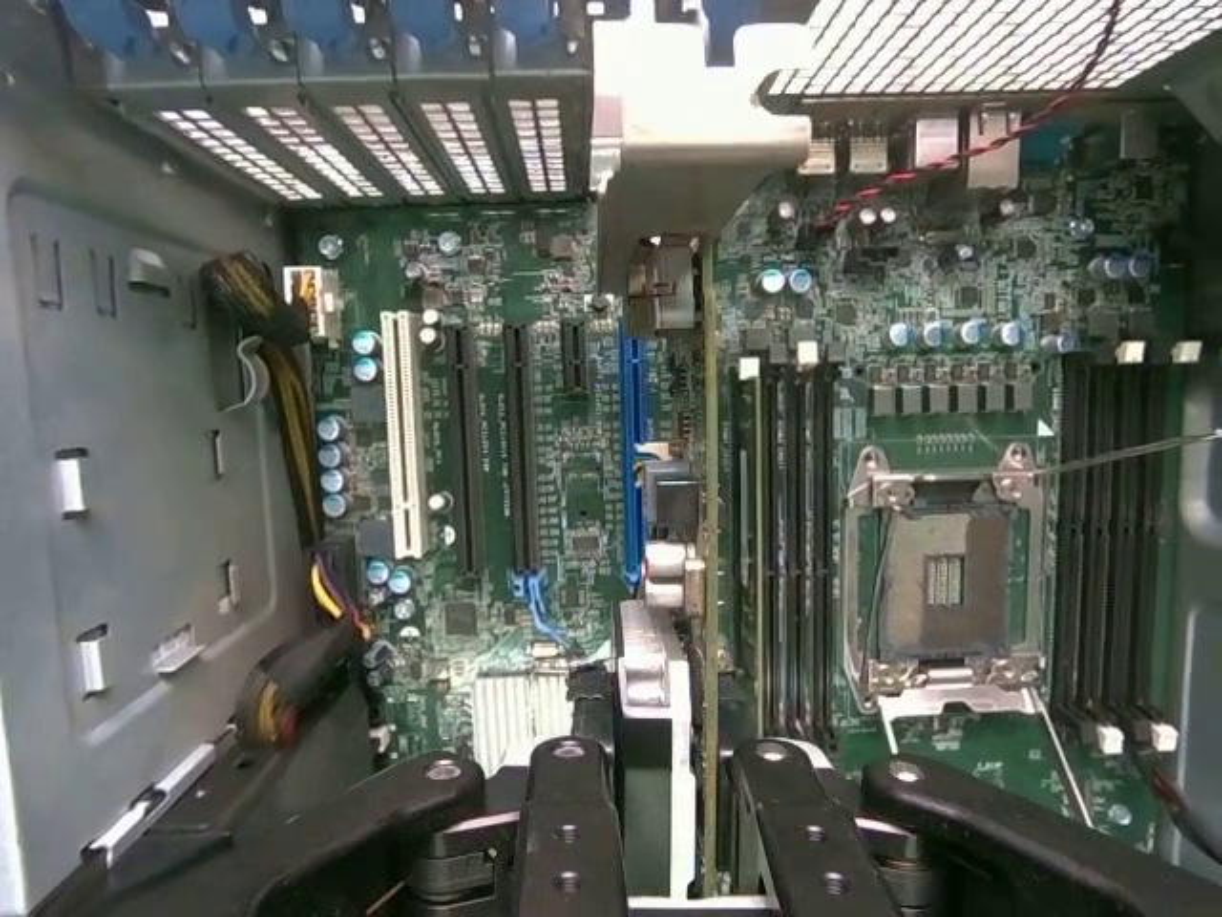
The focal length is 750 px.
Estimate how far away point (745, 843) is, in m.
0.10
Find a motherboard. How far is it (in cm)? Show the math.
Location: (948, 342)
Opposite edges: (330, 528), (1175, 486)
Size in pixels = √((1175 - 330)² + (528 - 486)²) = 846 px
Real size ≈ 31.6 cm
Depth = focal length × real size / size in pixels = 750 × 31.6 / 846 = 28.0 cm
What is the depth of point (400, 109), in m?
0.17
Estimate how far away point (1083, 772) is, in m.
0.29
